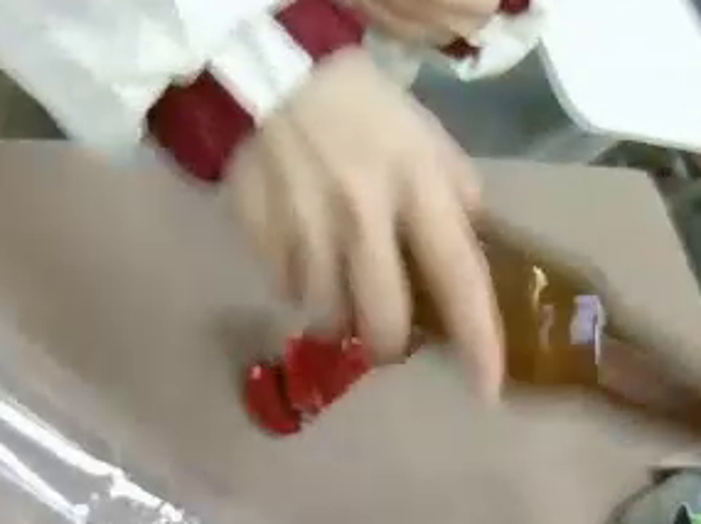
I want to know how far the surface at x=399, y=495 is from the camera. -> 57.1 centimeters.
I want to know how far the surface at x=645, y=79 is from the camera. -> 119.0 centimeters.
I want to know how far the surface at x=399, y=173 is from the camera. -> 34.5 centimeters.
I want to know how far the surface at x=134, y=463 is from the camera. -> 45.5 centimeters.
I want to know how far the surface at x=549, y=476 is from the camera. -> 67.9 centimeters.
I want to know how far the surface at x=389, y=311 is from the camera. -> 34.1 centimeters.
